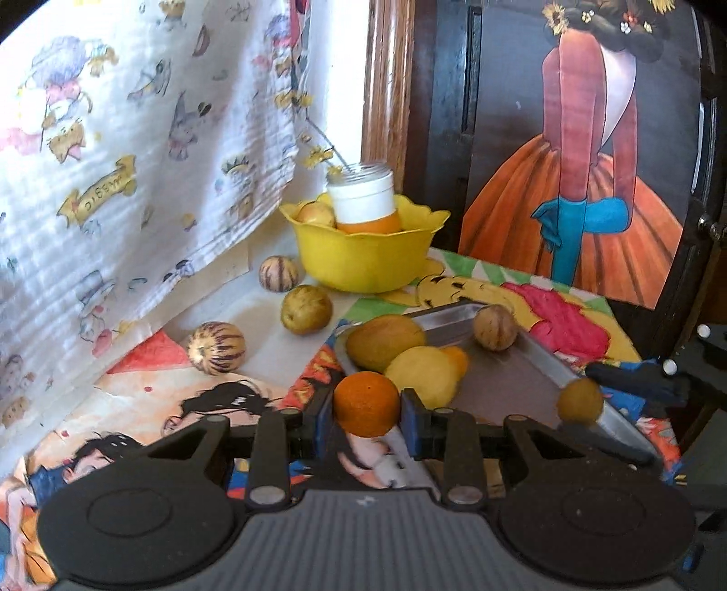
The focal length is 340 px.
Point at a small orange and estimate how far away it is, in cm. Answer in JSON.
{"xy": [367, 405], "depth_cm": 14.9}
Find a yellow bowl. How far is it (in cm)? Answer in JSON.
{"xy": [359, 263], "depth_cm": 38.6}
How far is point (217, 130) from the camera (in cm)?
27.7
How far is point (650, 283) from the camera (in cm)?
64.6
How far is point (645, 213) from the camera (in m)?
0.576
